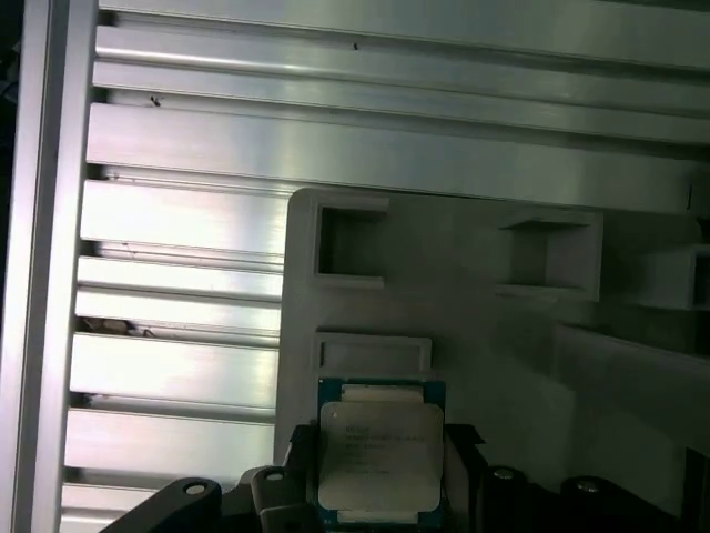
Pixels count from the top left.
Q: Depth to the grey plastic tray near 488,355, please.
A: 226 mm.
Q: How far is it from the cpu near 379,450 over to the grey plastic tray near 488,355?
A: 98 mm.
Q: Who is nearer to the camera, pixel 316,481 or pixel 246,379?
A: Pixel 316,481.
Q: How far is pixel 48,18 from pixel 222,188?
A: 123 mm.
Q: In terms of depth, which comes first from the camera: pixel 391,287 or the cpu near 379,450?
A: The cpu near 379,450.
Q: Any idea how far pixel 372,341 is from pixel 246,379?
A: 71 mm.
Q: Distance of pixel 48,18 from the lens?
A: 223 mm.
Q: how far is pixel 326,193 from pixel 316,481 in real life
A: 135 mm.
